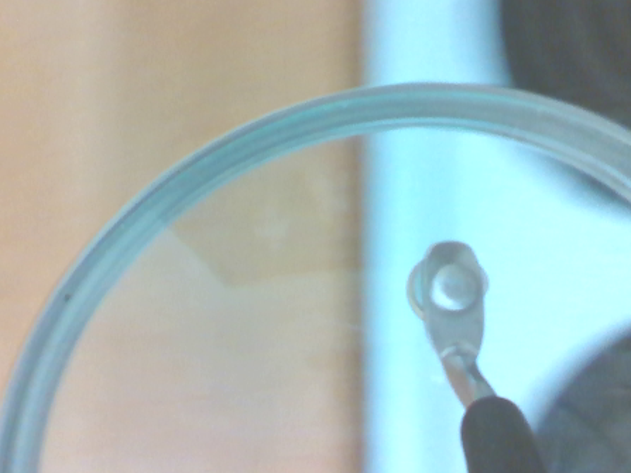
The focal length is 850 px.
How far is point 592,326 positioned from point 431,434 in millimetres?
80

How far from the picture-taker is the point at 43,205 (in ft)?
1.146

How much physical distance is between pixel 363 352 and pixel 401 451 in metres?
0.043

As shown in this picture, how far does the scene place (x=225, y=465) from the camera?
0.353m

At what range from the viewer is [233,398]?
0.354m

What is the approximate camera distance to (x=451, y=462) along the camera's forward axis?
358mm

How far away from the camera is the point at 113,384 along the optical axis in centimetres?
35.1

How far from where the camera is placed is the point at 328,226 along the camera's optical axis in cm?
35.9

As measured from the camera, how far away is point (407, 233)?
361 millimetres

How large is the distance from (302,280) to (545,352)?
0.104 metres

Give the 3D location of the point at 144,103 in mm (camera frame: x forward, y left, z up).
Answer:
(355, 72, 56)

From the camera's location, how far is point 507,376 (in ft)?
1.184

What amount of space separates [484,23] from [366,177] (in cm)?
8.3

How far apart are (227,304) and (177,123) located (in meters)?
0.079

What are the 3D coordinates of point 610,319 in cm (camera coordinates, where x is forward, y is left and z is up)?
(36.4, -12.1, -3.4)

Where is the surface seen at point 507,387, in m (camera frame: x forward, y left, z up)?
(0.360, -0.078, -0.062)

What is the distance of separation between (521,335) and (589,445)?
0.168ft

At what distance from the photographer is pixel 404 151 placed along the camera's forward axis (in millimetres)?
362
